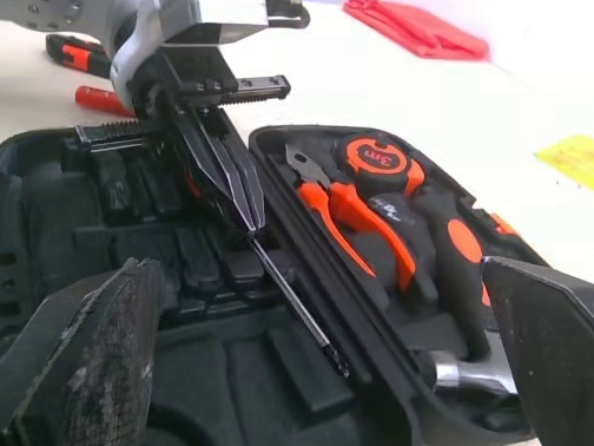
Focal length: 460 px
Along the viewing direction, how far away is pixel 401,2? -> about 36.1 inches
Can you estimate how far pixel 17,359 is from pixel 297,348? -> about 6.4 inches
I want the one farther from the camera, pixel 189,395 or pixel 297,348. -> pixel 297,348
